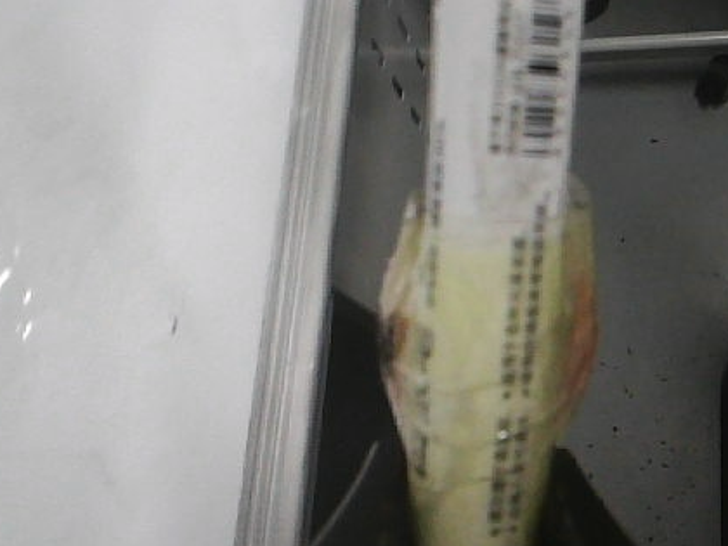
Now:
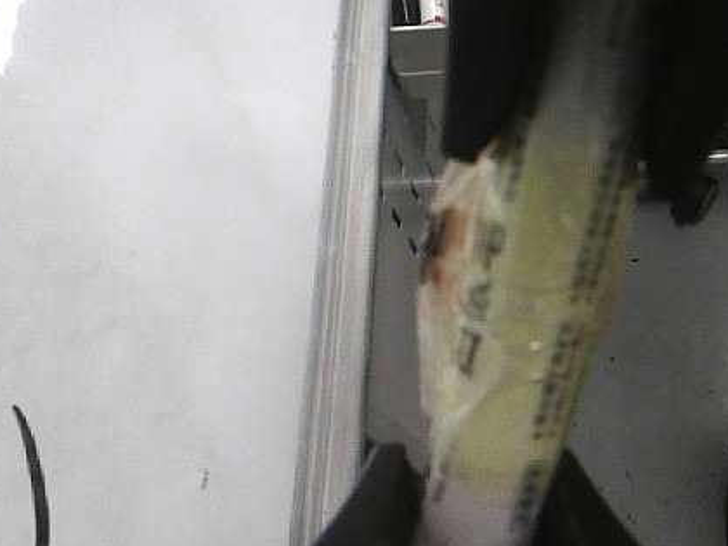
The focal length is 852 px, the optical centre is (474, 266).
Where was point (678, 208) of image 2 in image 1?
[702, 89]
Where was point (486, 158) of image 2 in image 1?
moved
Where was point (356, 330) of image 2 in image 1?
[326, 192]
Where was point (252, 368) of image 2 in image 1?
[222, 223]
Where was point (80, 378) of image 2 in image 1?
[52, 223]
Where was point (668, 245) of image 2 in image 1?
[688, 127]
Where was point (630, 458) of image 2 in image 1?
[632, 336]
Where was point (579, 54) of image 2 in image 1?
moved
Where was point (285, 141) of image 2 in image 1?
out of view
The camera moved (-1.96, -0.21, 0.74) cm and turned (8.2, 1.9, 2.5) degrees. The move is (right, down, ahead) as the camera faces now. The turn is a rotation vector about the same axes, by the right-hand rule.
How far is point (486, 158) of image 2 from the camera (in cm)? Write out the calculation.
Same point in image 1: it moved, so can't triangulate
Depth by eye: about 8.9 cm
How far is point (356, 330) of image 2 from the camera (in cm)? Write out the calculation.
Same point in image 1: (326, 192)
Lens distortion: small
Without the rotation = (326, 192) rotated by (-8.2, -1.9, -2.5) degrees = (297, 321)
Shift in x = 297 - 356 = -59 px
Pixels from centre = 297 - 474 = -177 px
Depth = (focal length * move right - pixels from centre * move ahead) / shift = (852 * (-1.96) - (-177) * 0.74) / (-59) = (-1669.92 - (-130.98)) / (-59) = -1538.94 / (-59) = 26.1 cm
